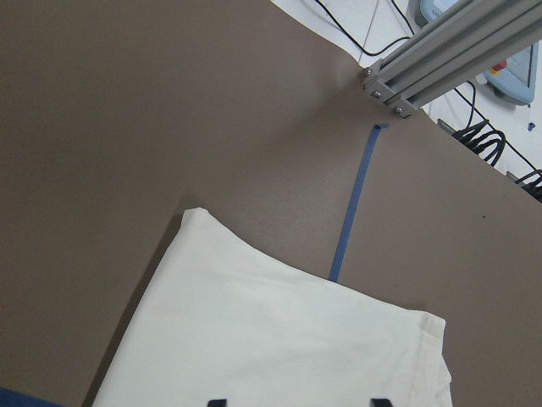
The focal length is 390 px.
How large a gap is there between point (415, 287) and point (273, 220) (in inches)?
6.90

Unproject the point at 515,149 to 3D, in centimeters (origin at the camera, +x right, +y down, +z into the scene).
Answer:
(42.3, -9.7, 68.1)

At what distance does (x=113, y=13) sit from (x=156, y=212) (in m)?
0.171

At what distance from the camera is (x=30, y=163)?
27.2 centimetres

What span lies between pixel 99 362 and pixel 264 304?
12.9cm

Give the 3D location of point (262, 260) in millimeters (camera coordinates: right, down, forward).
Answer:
(-8, 47, 336)

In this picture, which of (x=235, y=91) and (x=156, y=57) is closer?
(x=156, y=57)

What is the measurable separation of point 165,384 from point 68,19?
0.285 m

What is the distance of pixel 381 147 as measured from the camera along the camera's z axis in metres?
0.434

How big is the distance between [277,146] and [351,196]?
93 millimetres

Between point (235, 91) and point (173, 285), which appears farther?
point (235, 91)

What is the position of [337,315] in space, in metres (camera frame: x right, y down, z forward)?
(0.060, 0.099, 0.358)

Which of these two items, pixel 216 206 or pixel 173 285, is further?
pixel 216 206

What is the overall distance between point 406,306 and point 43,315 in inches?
12.61

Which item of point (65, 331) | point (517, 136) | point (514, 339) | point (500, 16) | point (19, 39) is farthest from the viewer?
point (517, 136)

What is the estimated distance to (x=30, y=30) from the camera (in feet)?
0.957

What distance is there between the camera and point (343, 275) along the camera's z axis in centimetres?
37.2

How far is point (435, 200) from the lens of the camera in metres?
0.456

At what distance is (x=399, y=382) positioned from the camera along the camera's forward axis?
36.9 cm

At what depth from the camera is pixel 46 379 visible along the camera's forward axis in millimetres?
247

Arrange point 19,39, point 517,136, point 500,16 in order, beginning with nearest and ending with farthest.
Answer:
point 19,39, point 500,16, point 517,136

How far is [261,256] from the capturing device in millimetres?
336

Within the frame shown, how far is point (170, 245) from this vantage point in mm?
303
